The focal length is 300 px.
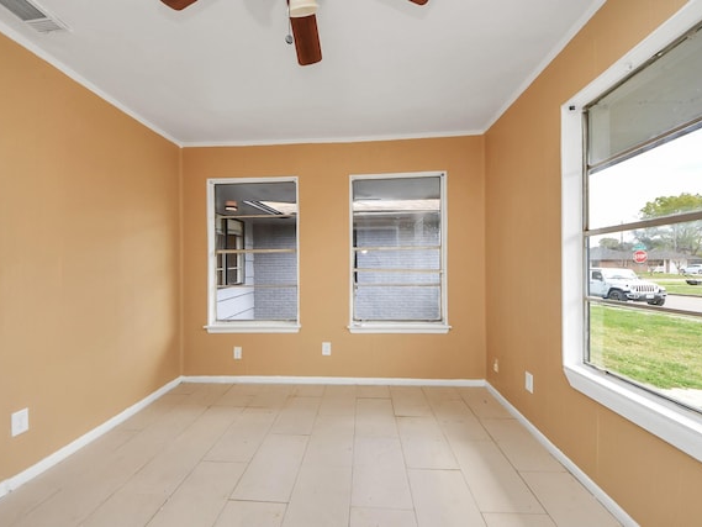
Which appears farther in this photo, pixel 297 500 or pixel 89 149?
pixel 89 149

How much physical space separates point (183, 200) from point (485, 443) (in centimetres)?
357

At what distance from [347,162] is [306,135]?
0.50m

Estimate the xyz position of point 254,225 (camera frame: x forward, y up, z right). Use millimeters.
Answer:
(3403, 435, -1096)

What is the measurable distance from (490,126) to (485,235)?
41.1 inches

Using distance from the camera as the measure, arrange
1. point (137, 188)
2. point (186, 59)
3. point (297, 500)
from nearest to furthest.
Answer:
point (297, 500) < point (186, 59) < point (137, 188)

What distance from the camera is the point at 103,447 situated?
2.06 m

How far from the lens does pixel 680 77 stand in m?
1.34

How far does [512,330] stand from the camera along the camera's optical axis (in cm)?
257

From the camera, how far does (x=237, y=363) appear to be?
323 centimetres

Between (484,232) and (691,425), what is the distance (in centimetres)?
217

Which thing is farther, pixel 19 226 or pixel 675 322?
pixel 19 226

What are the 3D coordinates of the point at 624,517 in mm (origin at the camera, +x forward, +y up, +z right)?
(1485, -1206, 1296)

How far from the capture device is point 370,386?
312 cm

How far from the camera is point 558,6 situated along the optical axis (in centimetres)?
163

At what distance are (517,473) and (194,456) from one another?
2.03 m

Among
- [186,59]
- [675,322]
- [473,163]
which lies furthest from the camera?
[473,163]

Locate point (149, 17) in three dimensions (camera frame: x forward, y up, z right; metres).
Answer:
(1.60, 1.32, -1.08)

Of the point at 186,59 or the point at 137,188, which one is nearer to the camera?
the point at 186,59

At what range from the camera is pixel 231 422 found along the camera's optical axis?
2406 millimetres

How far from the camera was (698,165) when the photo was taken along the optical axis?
4.13ft

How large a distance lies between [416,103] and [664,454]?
8.45ft

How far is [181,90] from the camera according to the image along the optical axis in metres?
2.29
